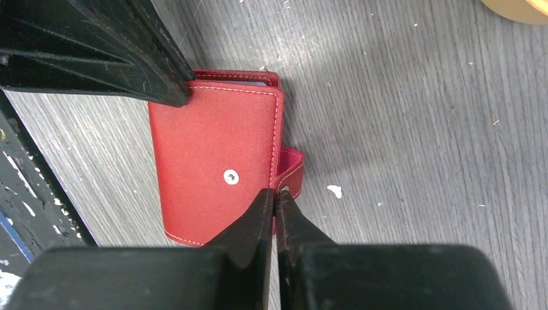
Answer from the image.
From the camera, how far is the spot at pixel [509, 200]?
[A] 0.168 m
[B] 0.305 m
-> [A]
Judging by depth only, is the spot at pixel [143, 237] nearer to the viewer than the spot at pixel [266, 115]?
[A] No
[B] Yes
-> [A]
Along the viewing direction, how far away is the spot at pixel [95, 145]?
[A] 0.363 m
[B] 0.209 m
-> [B]
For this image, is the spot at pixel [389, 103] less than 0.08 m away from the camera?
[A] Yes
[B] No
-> [B]
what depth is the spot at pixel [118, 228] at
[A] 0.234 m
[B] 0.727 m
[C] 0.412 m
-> [A]
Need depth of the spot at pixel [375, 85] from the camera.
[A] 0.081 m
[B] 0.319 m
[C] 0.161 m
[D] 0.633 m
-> [C]
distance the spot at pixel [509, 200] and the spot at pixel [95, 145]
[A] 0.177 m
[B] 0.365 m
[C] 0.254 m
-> [C]
